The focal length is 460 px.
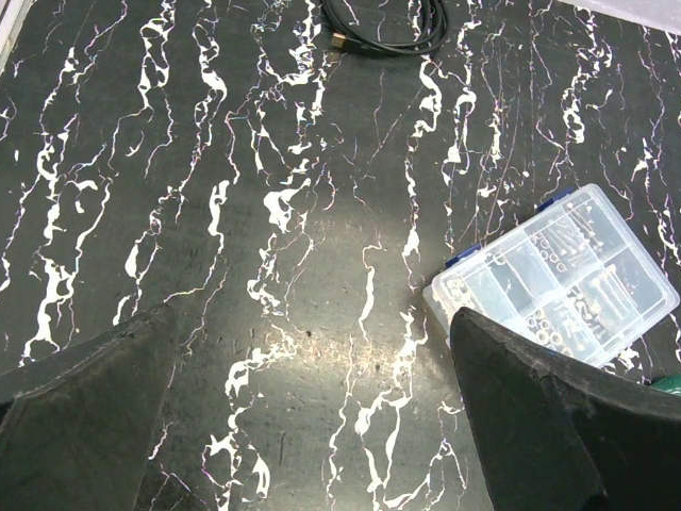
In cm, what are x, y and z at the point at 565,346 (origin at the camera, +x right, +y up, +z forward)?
(18.5, -7.5, 38.6)

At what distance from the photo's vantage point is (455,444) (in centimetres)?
38.0

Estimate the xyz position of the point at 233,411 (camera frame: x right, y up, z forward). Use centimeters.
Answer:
(-8.2, -11.9, 34.7)

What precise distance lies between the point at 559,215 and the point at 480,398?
1.132 ft

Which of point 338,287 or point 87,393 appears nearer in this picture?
point 87,393

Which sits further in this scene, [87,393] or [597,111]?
[597,111]

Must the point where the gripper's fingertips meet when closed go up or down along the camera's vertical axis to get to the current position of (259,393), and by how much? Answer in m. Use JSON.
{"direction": "down", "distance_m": 0.088}

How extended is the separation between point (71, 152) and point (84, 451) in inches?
14.29

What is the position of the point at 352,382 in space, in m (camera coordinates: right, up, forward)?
(0.009, -0.104, 0.375)

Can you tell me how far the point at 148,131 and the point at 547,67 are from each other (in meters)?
0.441

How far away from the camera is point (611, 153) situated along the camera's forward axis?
517 mm

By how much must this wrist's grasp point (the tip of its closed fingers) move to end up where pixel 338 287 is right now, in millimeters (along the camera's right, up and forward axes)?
(7, -9, 248)

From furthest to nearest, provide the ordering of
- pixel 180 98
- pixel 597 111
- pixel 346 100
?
pixel 597 111 > pixel 346 100 > pixel 180 98

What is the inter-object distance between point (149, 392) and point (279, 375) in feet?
0.818

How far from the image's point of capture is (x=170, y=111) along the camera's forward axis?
1.346ft

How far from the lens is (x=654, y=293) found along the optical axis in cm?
41.6

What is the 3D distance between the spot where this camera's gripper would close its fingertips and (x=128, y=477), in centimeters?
6.8

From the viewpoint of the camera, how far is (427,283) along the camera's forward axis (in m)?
0.417

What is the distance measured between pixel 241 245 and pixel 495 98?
0.319m

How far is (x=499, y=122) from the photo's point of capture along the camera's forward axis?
49.3 centimetres

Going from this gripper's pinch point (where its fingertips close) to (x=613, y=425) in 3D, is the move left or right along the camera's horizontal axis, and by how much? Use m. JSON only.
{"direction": "right", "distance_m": 0.049}

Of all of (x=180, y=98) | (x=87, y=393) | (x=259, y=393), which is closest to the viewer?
(x=87, y=393)

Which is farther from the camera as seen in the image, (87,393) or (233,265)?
(233,265)

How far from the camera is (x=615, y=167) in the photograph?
0.513m

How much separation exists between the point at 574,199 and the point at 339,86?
24.6cm

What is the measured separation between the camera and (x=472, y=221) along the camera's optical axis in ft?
1.472

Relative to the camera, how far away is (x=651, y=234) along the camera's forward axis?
1.625 ft
